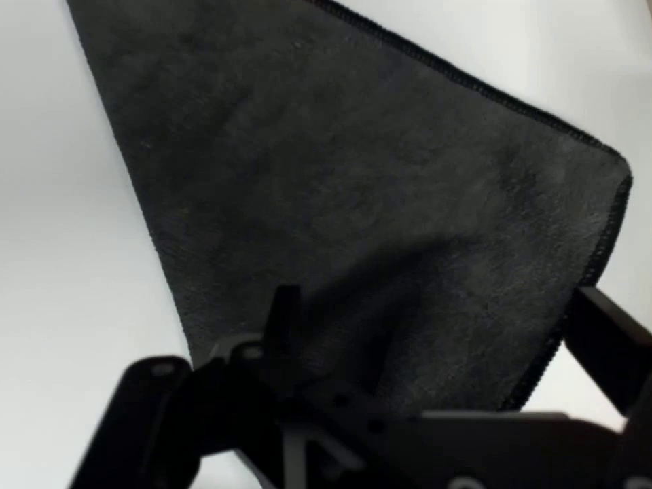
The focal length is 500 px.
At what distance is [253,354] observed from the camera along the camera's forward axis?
0.114 meters

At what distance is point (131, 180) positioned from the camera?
0.228 m

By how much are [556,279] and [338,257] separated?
0.358ft

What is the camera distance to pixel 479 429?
92 mm

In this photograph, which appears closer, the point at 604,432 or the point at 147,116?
the point at 604,432

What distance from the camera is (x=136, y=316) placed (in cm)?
23.3

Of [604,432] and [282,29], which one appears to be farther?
[282,29]

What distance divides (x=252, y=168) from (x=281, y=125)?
0.024 metres

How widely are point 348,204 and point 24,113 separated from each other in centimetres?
14.9

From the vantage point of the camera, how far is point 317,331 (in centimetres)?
23.6

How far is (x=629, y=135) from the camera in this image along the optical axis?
0.253m

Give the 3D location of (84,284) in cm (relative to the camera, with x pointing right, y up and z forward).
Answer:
(-11.0, -1.8, 23.0)

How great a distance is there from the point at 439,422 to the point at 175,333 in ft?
0.559

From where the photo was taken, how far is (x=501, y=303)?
0.794 feet

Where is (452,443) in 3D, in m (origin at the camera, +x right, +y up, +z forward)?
(0.022, -0.034, 0.084)

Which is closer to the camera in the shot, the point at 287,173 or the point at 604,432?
the point at 604,432

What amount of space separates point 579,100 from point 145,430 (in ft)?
0.823

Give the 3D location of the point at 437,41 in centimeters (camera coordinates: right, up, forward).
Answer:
(5.4, 9.9, 24.1)

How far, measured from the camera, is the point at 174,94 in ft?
0.743

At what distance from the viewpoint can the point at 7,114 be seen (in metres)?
0.222

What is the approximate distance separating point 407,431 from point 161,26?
0.687 feet
